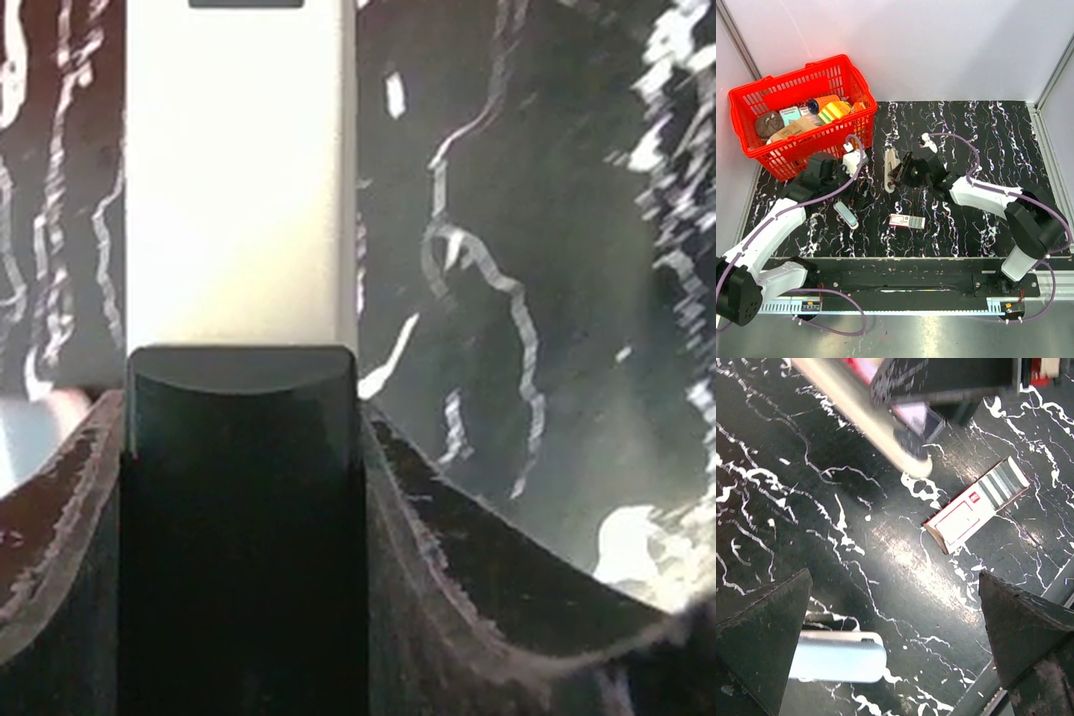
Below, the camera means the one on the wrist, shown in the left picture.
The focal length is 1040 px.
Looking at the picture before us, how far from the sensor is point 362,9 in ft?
0.872

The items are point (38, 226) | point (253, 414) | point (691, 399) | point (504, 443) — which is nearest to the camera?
point (253, 414)

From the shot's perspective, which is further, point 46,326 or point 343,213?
point 46,326

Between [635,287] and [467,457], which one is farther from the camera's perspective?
[467,457]

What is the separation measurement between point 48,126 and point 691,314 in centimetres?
22.7

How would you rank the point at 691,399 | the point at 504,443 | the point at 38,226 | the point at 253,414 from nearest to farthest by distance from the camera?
the point at 253,414 → the point at 691,399 → the point at 504,443 → the point at 38,226

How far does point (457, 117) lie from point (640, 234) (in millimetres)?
54

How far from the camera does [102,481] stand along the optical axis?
0.111 metres

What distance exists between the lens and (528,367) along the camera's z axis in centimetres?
25.1

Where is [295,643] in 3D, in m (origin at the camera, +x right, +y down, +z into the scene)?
(-0.007, 0.031, 0.114)

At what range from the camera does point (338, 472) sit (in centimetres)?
11.5

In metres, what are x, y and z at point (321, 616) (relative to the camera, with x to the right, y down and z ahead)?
(-0.004, 0.028, 0.115)

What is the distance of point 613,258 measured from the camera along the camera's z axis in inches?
9.22

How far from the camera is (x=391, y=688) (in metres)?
0.110

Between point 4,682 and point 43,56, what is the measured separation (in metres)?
0.318

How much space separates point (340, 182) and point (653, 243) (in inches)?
5.15

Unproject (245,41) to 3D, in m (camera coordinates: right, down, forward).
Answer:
(-0.012, -0.035, 0.112)

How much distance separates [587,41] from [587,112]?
1.6 cm

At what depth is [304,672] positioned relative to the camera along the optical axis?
115mm

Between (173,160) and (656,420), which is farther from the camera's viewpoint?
(656,420)

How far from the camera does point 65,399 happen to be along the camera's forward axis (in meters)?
0.346

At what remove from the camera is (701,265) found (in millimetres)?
223

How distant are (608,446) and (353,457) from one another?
13.6cm
